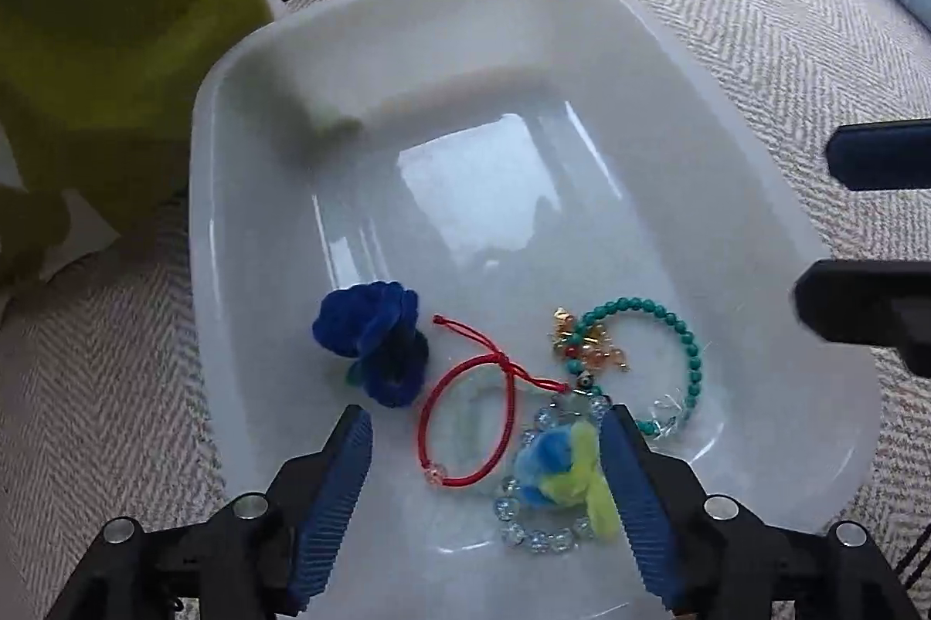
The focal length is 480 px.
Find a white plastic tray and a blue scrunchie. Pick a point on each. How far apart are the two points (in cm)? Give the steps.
White plastic tray: pixel (490, 135), depth ≈ 24.2 cm
Blue scrunchie: pixel (366, 323), depth ≈ 17.5 cm
Offset across the image ≈ 10.7 cm
Depth offset = 24.2 − 17.5 = 6.7 cm
Straight-line distance = √(offset across the image² + depth offset²) = √(10.7² + 6.7²) = 12.6 cm
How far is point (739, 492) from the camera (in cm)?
16.9
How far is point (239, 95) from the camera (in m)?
0.191
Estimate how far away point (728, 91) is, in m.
0.247
